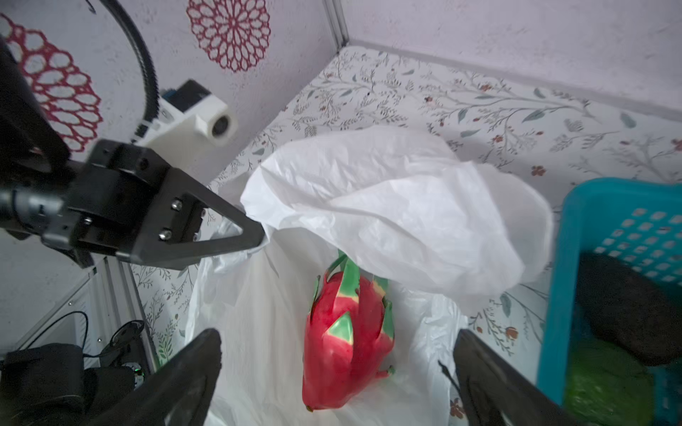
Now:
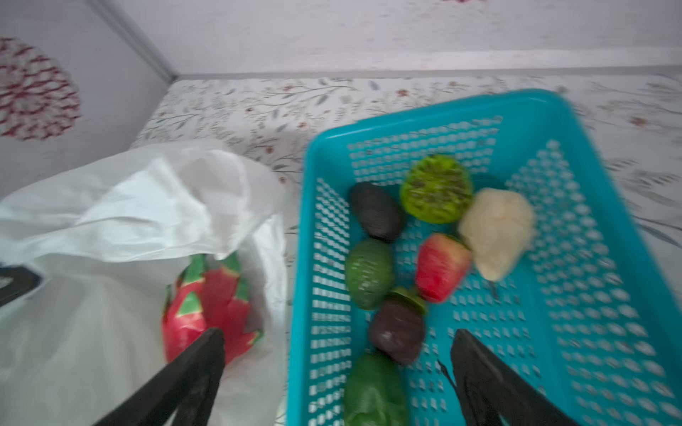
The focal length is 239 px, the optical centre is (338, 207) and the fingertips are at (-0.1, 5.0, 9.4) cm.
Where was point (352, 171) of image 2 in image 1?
[603, 238]
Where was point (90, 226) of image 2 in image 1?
[356, 218]
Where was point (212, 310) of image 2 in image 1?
[361, 343]
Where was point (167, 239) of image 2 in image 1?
[433, 272]
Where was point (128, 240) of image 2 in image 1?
[382, 251]
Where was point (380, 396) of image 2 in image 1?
out of view
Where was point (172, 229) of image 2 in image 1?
[454, 268]
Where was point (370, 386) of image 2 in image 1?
out of view
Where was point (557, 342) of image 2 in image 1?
out of view
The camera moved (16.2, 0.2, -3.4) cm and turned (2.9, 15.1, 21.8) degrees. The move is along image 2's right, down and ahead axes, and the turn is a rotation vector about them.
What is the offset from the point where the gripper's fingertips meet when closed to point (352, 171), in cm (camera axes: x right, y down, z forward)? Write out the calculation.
Same point in image 1: (603, 238)
Lens distortion: small
Without the rotation = (603, 238) rotated by (-2.9, -15.1, -21.8) degrees = (489, 173)
Shift in x = 489 - 352 = 137 px
Pixels from centre = 489 - 338 = 151 px
Depth = (focal length * move right - pixels from centre * move ahead) / shift = (239 * 16.2 - 151 * (-3.4)) / 137 = (3871.8 - (-513.4)) / 137 = 4385.2 / 137 = 32.0 cm
Right of the camera ≈ 1.8 cm
Down from the camera ≈ -4.4 cm
From the fingertips = (right, down, depth) - fingertips = (1.8, -4.4, 32.0) - (-0.1, 5.0, 9.4) = (1.9, -9.4, 22.6) cm
Between the fingers? no
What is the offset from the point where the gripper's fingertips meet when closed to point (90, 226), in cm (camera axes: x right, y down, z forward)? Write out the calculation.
Same point in image 1: (356, 218)
Lens distortion: small
Without the rotation = (356, 218) rotated by (-2.9, -15.1, -21.8) degrees = (299, 235)
Shift in x = 299 - 90 = 209 px
Pixels from centre = 299 - 338 = -39 px
Depth = (focal length * move right - pixels from centre * move ahead) / shift = (239 * 16.2 - (-39) * (-3.4)) / 209 = (3871.8 - 132.6) / 209 = 3739.2 / 209 = 17.9 cm
Right of the camera = (x - centre x) * depth / focal length = (90 - 338) * 17.9 / 239 = -18.6 cm
Down from the camera = (y - centre y) * depth / focal length = (226 - 207) * 17.9 / 239 = 1.4 cm
From the fingertips = (right, down, depth) - fingertips = (-18.6, 1.4, 17.9) - (-0.1, 5.0, 9.4) = (-18.5, -3.6, 8.5) cm
Between the fingers? no
